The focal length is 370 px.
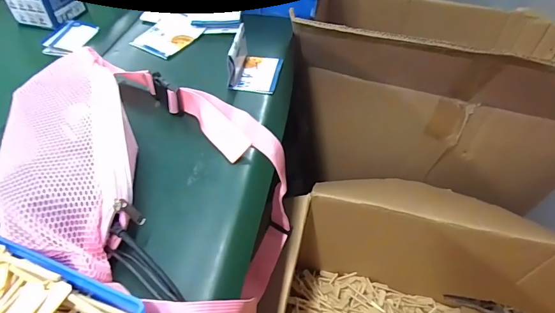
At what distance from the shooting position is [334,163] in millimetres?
879

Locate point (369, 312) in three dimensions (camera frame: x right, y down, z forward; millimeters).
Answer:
(172, 290, 682)

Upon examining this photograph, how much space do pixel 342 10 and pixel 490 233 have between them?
74.3cm

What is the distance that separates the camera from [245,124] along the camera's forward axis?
41.7cm

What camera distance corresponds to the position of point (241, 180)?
38.6 cm

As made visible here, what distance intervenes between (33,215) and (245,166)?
19.5cm

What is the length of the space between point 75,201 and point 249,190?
0.159 meters

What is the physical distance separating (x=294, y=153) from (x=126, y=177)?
374 mm

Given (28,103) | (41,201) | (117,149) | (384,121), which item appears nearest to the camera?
(41,201)

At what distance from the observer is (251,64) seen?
51.5cm

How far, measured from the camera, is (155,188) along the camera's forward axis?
365 millimetres

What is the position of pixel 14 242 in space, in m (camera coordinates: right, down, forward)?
(-0.199, 0.065, 0.278)

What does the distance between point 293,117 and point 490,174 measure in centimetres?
46.6

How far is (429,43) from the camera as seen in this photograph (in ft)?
1.711

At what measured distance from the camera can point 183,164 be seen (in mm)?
392

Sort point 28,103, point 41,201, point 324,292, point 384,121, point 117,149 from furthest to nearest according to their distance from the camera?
point 384,121, point 324,292, point 28,103, point 117,149, point 41,201

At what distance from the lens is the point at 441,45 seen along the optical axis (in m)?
0.519

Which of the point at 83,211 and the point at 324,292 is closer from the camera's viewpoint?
the point at 83,211

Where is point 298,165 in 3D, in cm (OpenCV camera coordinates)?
(4.0, 1.7, 67.8)

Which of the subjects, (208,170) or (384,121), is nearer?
(208,170)

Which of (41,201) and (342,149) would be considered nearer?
(41,201)

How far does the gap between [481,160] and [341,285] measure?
0.395 meters

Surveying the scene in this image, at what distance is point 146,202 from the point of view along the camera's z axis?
0.352 metres
